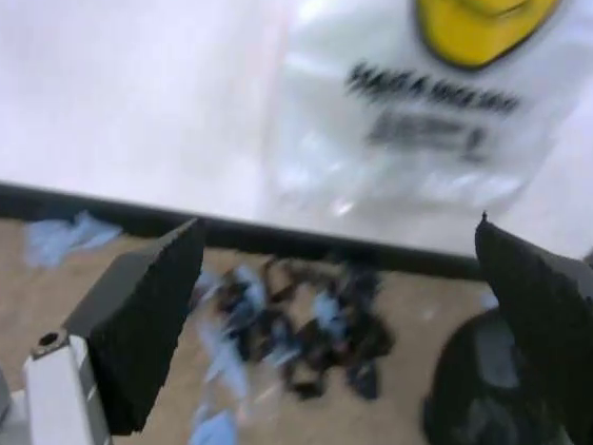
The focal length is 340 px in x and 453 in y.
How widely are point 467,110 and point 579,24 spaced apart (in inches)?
4.56

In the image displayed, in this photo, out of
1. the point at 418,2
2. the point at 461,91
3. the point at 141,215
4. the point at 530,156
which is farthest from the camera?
the point at 141,215

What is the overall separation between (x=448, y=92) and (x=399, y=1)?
3.86 inches

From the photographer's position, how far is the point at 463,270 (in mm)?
628

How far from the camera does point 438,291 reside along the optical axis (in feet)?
2.032

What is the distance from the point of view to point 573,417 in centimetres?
7.8

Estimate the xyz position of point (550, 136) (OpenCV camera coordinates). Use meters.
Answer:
(0.303, -0.077, 0.391)

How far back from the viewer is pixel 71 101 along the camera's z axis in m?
0.377

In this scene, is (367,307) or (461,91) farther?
(367,307)

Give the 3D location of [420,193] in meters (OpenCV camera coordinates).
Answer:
(0.147, -0.025, 0.395)

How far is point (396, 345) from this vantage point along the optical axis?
545 millimetres

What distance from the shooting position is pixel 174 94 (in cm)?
37.9

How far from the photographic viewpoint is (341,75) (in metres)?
0.292

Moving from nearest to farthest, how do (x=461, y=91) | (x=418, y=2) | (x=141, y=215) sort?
(x=418, y=2), (x=461, y=91), (x=141, y=215)

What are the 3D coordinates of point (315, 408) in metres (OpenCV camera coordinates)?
(0.027, 0.192, 0.464)

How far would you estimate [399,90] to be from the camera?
31.3 cm

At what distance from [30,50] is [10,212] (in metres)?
0.206

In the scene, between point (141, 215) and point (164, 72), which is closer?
point (164, 72)

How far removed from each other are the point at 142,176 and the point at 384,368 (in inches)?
15.96

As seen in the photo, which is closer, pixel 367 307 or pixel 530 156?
pixel 530 156

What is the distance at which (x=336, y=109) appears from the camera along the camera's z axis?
309 millimetres

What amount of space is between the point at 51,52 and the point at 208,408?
33.7 cm

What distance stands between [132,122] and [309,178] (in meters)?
0.215
